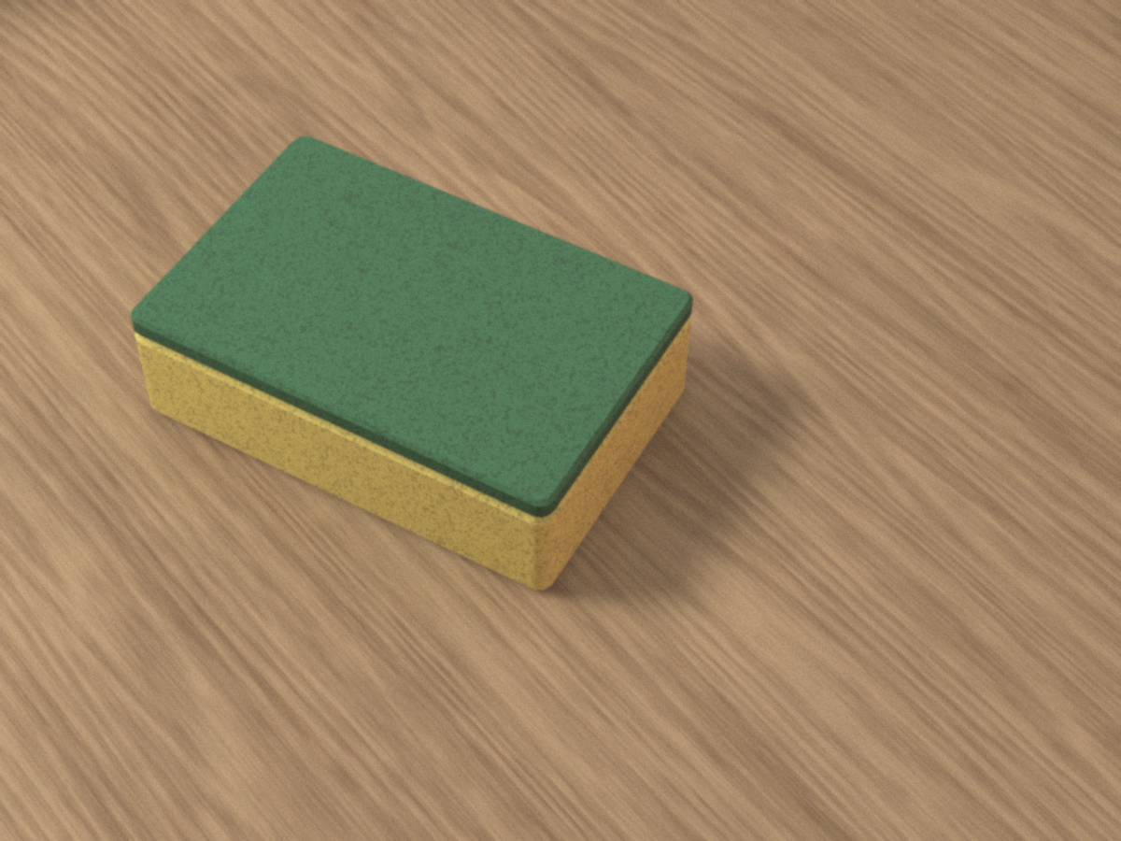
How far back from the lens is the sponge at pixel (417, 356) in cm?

45 cm

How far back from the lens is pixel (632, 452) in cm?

47 cm

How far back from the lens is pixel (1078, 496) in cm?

47 cm

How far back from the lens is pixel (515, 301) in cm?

46 cm

